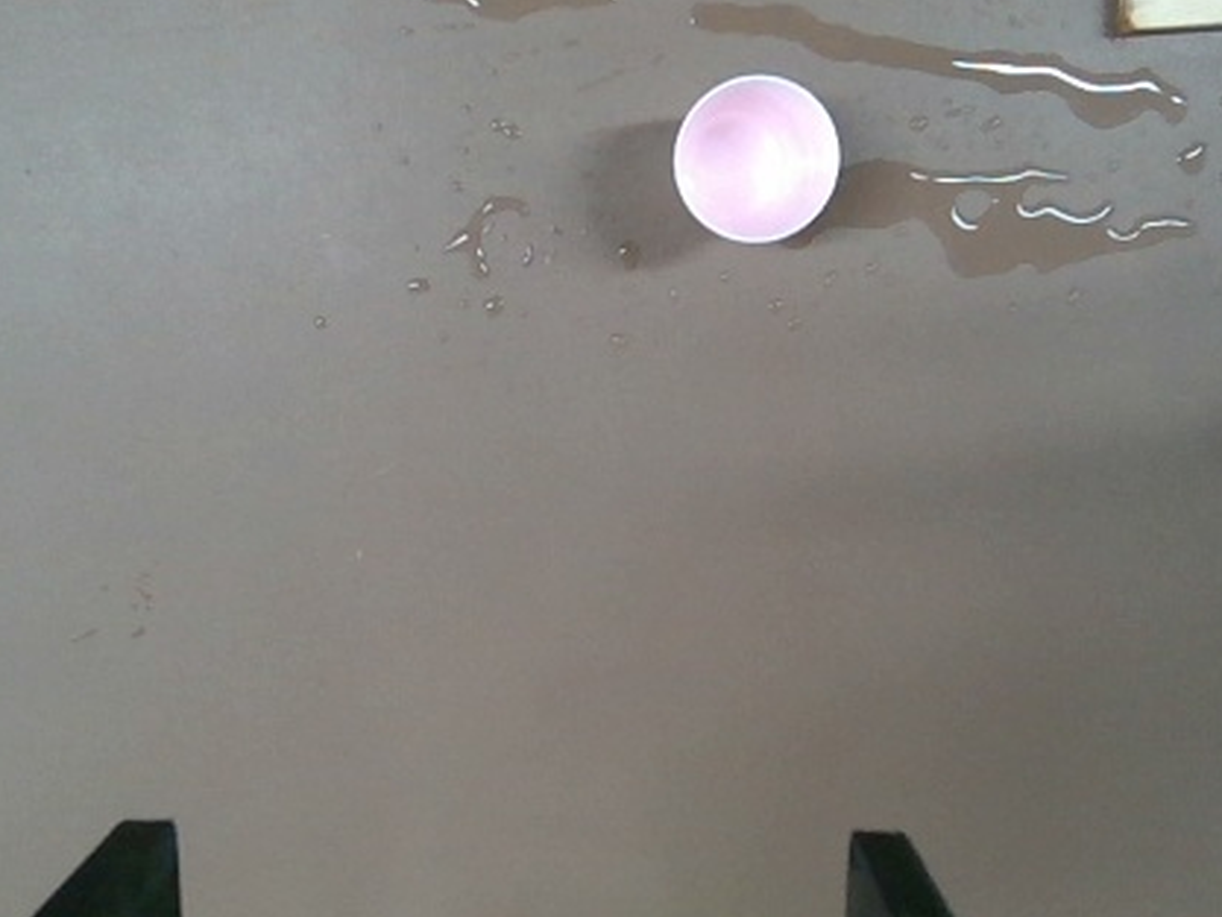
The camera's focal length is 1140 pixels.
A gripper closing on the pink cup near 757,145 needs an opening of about 3.2 in.
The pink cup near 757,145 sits 22.4 in from the camera.
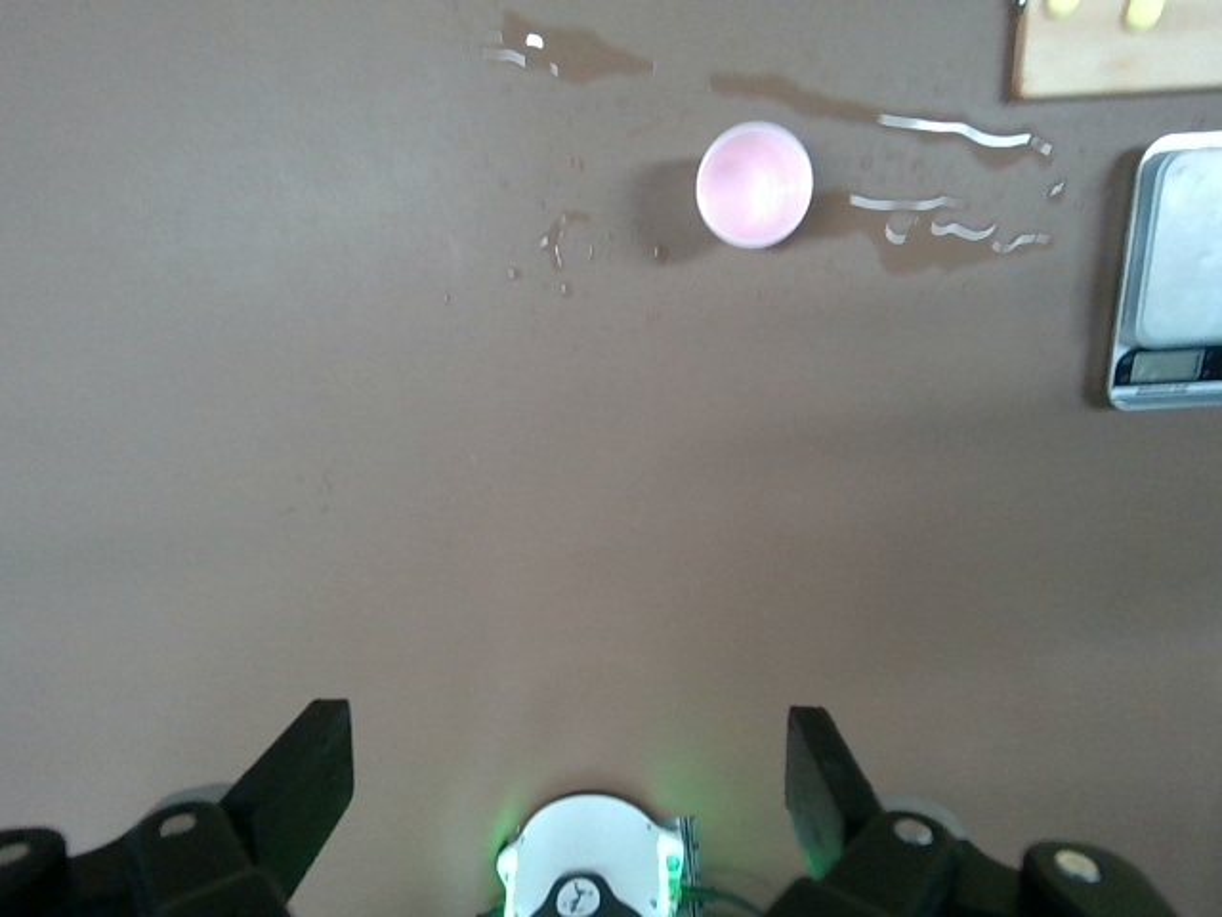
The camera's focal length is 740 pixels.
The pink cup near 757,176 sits 20.5 in from the camera.
